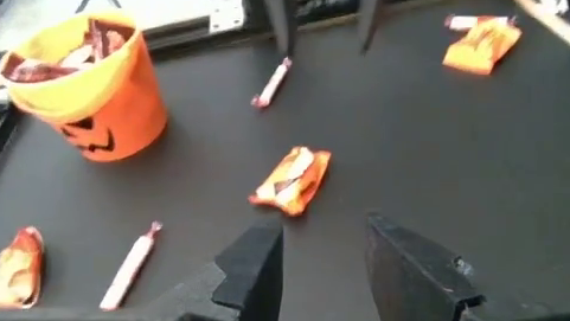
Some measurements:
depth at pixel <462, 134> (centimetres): 36.7
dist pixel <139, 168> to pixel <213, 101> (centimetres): 12.3
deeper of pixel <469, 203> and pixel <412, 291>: pixel <469, 203>
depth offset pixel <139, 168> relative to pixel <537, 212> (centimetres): 11.9
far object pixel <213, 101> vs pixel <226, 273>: pixel <213, 101>
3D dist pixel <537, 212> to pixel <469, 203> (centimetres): 5.0
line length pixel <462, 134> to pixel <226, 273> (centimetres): 35.2
